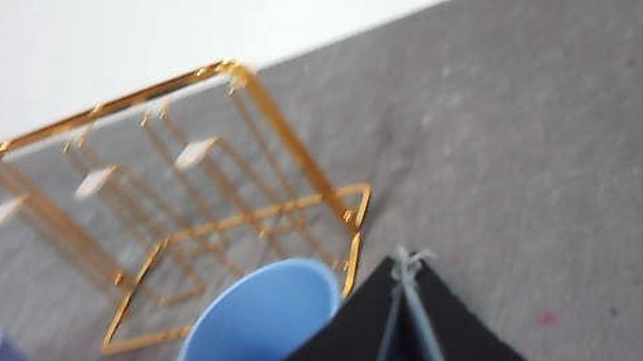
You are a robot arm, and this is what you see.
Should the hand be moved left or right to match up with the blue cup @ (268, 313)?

left

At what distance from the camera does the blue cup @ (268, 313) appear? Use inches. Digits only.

13.0

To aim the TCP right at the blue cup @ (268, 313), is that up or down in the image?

down

